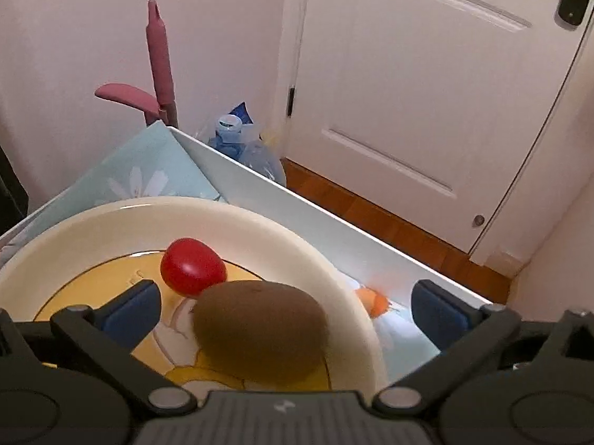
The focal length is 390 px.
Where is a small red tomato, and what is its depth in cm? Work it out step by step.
Pixel: (191, 267)
Endpoints: (163, 279), (215, 252)
Apparent span = √((215 − 163)² + (279 − 252)²) = 59 px
True span ≈ 3.2 cm
Depth = focal length × true span / apparent span = 390 × 3.2 / 59 = 21.2 cm
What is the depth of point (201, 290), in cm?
19.6
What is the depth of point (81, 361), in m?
0.07
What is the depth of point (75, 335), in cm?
7.3
